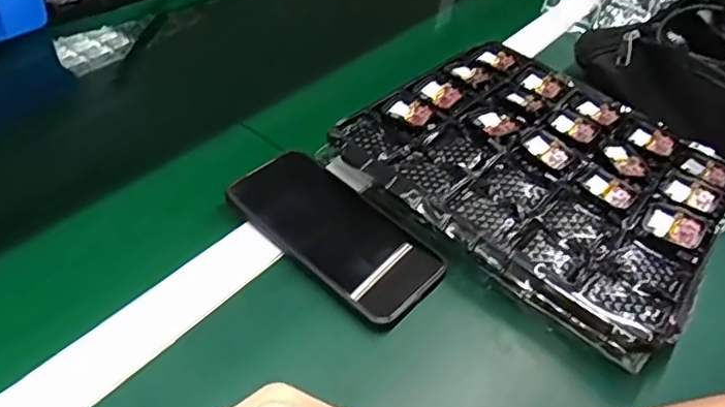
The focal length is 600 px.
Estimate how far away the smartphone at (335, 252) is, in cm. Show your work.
Opposite edges: (257, 167), (420, 301)
True size across the view ≈ 15.3 cm
Size in the image = sqrt((420 - 257)^2 + (301 - 167)^2) = 211 px
Depth = focal length * true size / size in the image = 600 * 15.3 / 211 = 43.5 cm
